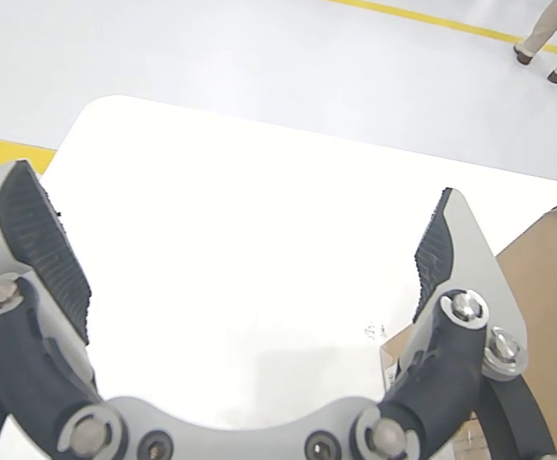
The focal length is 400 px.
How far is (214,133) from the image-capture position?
543mm

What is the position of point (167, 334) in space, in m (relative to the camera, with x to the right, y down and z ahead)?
(-0.109, 0.102, 0.394)

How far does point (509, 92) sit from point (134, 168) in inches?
76.05

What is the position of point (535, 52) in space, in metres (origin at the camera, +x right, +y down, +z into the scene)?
(1.298, -0.885, 1.939)

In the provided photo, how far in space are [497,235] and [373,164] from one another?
7.27 inches

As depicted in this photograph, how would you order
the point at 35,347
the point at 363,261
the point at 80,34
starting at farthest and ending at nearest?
the point at 80,34 > the point at 363,261 > the point at 35,347

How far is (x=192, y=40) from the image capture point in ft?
5.199

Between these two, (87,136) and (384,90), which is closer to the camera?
(87,136)

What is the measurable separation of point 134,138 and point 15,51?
4.292 feet

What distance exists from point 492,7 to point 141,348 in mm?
2794

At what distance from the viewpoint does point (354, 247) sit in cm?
49.1

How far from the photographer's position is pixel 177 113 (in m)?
0.550

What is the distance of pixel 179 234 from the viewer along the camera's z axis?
1.480 ft

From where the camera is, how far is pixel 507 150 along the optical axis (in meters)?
1.605

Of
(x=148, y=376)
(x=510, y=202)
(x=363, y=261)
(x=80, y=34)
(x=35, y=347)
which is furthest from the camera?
(x=80, y=34)

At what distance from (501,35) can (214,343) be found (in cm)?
246.0

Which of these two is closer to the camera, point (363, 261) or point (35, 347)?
point (35, 347)

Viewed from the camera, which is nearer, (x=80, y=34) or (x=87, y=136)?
(x=87, y=136)

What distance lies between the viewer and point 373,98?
1.610m

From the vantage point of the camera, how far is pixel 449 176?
585 millimetres

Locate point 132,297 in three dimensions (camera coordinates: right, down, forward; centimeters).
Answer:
(-14.9, 7.0, 40.4)

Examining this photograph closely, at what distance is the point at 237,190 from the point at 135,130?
0.169 meters

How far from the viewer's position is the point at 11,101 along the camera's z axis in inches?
48.67
